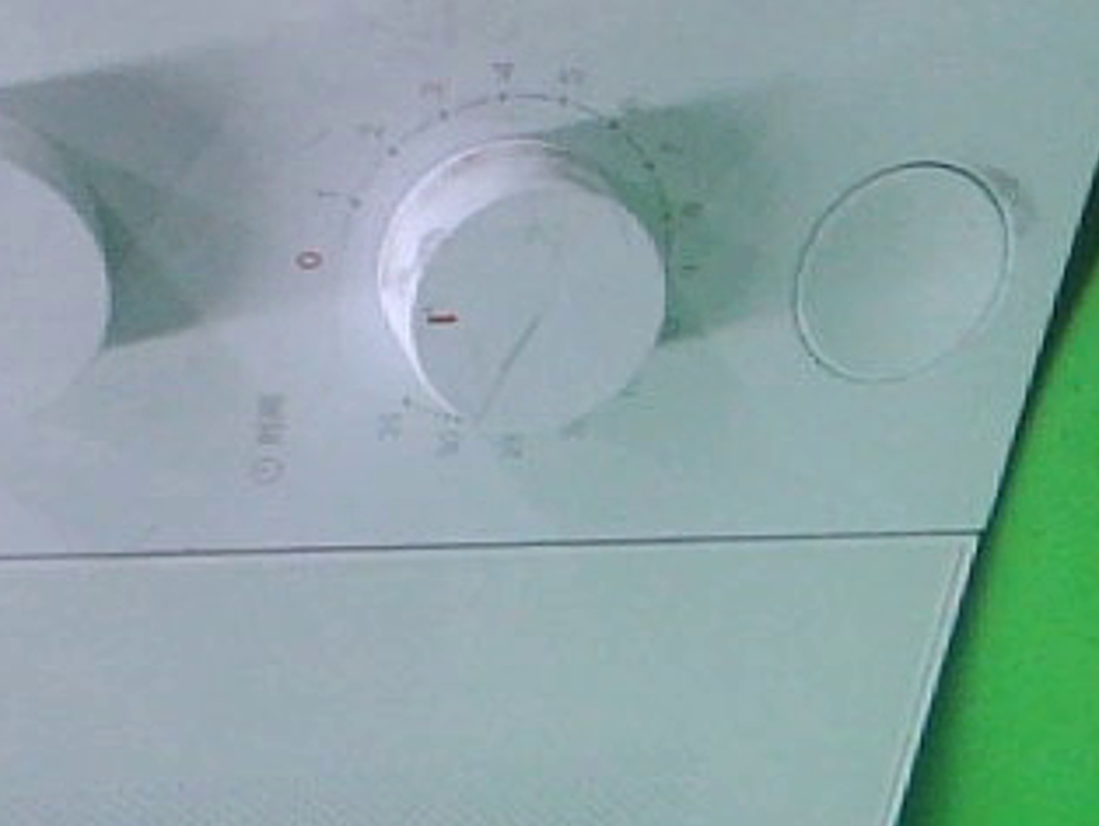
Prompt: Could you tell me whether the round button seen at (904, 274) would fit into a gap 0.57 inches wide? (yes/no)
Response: no

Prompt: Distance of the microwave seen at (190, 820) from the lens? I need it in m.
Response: 0.287 meters

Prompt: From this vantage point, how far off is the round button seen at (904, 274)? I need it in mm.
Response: 261 millimeters

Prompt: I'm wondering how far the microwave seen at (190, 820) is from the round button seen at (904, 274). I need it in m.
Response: 0.143 meters

